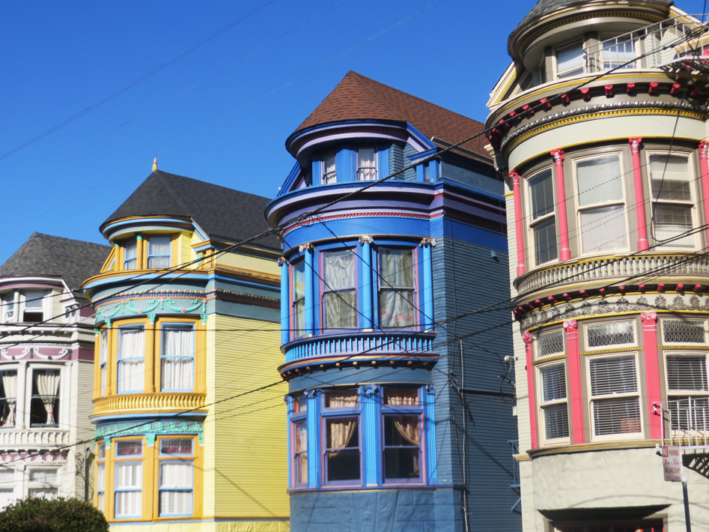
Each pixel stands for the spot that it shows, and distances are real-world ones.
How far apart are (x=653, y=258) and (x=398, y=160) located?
1055 centimetres

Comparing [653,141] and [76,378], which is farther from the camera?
[76,378]

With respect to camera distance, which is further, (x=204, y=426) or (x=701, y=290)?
(x=204, y=426)

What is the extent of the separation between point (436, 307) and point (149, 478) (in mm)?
11772

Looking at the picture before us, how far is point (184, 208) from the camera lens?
115ft

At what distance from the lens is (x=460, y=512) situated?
25.7 meters

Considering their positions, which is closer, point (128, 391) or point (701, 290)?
point (701, 290)

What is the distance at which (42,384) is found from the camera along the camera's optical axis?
38730mm

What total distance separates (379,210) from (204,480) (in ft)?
38.0

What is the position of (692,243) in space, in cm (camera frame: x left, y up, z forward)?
(-686, 46, 2000)

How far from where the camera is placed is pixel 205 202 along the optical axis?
3713cm

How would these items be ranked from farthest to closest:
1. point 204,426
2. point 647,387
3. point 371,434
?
point 204,426
point 371,434
point 647,387

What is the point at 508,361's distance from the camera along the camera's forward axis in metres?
27.6

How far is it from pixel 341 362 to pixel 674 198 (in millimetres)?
10008

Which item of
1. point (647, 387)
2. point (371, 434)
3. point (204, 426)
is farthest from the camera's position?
point (204, 426)

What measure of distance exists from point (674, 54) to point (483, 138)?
1292 centimetres

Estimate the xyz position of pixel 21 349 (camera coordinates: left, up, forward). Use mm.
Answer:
(13116, -3286, 38695)

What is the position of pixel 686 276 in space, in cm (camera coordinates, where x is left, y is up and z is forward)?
(-656, -20, 1945)

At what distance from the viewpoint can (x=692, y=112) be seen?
20.5 m

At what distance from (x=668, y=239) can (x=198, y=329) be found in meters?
18.8

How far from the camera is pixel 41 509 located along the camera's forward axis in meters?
24.3

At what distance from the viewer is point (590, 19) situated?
21.1m

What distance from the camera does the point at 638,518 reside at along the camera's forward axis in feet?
62.7
